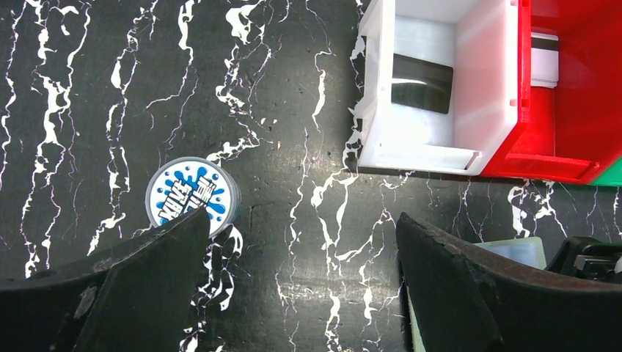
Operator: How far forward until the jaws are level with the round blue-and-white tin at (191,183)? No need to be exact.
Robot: 7 cm ahead.
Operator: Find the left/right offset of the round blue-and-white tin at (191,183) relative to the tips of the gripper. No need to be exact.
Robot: Should be 8 cm to the left.
